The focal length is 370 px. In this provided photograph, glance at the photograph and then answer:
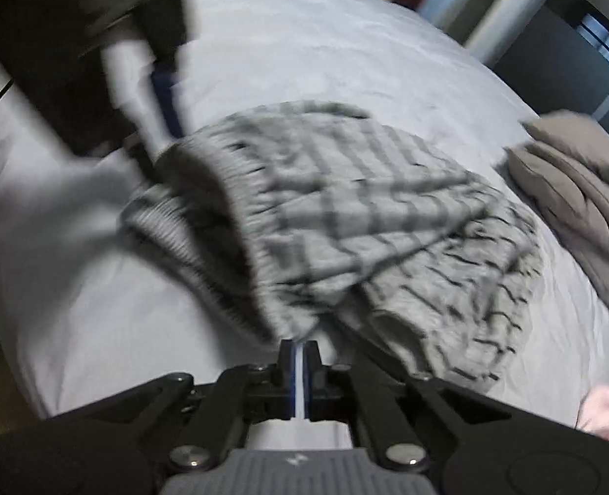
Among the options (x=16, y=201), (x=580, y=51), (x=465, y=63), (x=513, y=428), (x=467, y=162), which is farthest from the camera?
(x=580, y=51)

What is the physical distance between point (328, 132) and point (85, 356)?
22.6 cm

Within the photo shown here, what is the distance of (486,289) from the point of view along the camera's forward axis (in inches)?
8.57

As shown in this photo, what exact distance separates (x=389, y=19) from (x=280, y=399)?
3.998 ft

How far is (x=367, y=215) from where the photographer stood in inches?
8.35

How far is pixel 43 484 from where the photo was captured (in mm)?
38

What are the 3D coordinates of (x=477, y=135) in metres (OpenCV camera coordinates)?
(0.329, -0.215, 0.625)

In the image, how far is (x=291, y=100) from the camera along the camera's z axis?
1.306ft

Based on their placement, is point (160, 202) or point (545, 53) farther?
point (545, 53)

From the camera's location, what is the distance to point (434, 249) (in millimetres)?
238

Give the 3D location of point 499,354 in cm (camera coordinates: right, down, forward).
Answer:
(13.1, 7.1, 21.5)

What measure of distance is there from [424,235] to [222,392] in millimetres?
185

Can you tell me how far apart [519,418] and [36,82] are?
0.169 m

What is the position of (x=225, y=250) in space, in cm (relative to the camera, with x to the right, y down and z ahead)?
(-4.9, 0.2, 22.3)

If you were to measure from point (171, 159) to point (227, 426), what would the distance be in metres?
0.176

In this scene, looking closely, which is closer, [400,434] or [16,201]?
[400,434]

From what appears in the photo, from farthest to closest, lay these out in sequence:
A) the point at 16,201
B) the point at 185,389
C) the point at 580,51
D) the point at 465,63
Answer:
the point at 580,51
the point at 465,63
the point at 16,201
the point at 185,389

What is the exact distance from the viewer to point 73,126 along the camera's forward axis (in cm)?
12.1

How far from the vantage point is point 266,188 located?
0.672 ft

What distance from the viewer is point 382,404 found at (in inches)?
2.91

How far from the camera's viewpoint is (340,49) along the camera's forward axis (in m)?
0.581

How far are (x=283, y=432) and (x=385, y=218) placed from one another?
139mm
